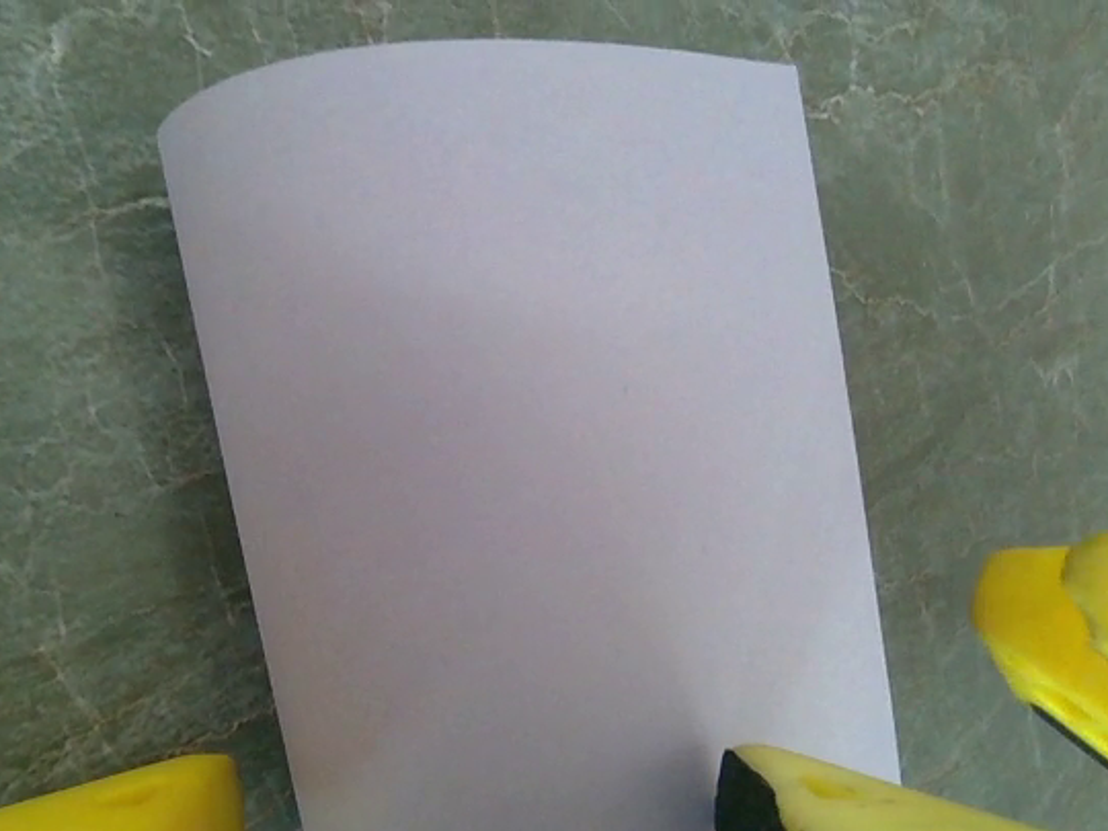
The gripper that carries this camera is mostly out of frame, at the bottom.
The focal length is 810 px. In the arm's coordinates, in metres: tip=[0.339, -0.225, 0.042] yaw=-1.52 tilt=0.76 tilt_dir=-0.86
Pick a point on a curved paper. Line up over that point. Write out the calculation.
Curved paper: at (518, 472)
Where the gripper would land: (474, 793)
Error right in the picture ~ -0.003 m
Error up in the picture ~ 0.037 m
Picture right, in the arm's axes = (cos(yaw), sin(yaw)) = (cos(-1.52), sin(-1.52)) = (0.051, -0.999)
Picture up, in the arm's axes = (-sin(yaw), cos(yaw)) = (0.999, 0.051)
Move = error right * picture right + error up * picture up = -0.003 * (0.051, -0.999) + 0.037 * (0.999, 0.051) = (0.037, 0.005) m
New position = tip + move = (0.339, -0.225) + (0.037, 0.005) = (0.376, -0.220) m
Distance to move = sqrt(0.037**2 + 0.005**2) = 0.037 m
Lined up before moving (within 0.02 m)? 0.037 >= 0.02, so no
